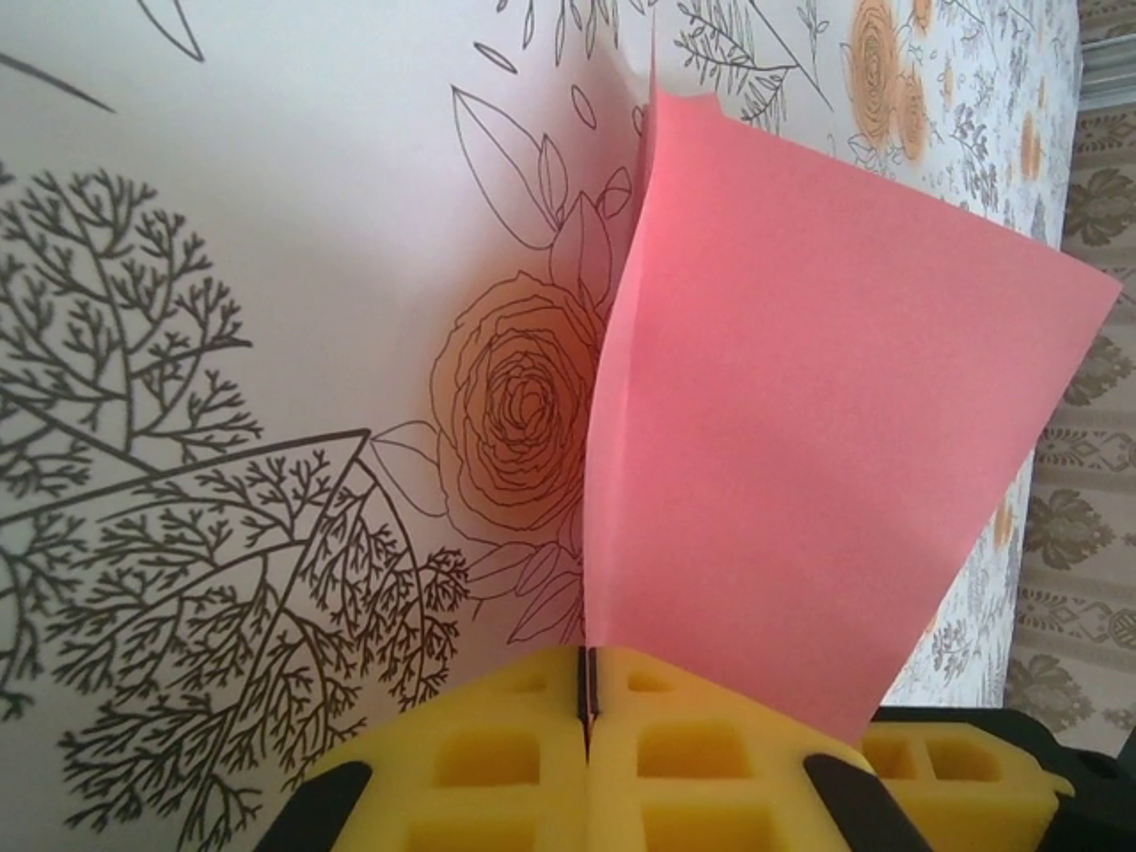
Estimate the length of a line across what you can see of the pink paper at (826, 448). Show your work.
Real size ≈ 6.0 cm
Edge pixels: (604, 350), (986, 519)
Size in the image = √((986 − 604)² + (519 − 350)²) = 418 px
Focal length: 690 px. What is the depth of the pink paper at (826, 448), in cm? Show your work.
Depth = focal length × real size / size in the image = 690 × 6.0 / 418 = 9.9 cm
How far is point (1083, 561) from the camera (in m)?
0.565
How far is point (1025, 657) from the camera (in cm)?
57.7
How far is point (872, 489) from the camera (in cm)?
10.0
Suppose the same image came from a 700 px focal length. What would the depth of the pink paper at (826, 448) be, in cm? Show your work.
Depth = focal length × real size / size in the image = 700 × 6.0 / 418 = 10.0 cm
